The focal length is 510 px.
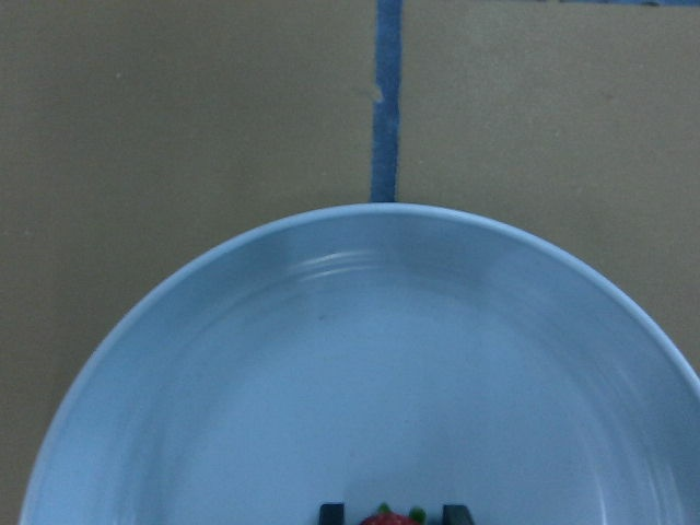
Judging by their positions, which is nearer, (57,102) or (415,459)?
(415,459)

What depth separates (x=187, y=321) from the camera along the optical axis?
15.2cm

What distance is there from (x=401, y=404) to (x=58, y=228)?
132 mm

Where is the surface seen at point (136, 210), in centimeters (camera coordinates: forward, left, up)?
(17.6, 7.5, 1.7)

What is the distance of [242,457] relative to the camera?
0.528ft

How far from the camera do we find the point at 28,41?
185 mm

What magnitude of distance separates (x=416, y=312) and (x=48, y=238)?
0.128 metres

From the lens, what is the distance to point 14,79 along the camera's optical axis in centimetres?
18.3

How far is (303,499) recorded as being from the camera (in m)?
0.158

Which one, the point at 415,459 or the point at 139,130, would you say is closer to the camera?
the point at 415,459

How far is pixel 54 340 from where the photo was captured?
0.169 metres

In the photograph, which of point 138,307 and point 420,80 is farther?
point 420,80

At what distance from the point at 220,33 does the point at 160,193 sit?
6.3 centimetres

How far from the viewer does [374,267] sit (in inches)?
6.40

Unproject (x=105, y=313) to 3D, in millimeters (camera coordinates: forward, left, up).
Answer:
(171, 83, -18)

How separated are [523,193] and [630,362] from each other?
64 millimetres

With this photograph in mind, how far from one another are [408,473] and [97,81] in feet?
0.568

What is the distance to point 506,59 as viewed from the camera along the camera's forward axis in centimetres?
18.3

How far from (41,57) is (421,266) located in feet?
0.518

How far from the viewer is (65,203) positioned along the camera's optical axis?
0.176 meters

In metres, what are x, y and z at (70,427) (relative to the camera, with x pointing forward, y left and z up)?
(0.139, 0.078, -0.046)
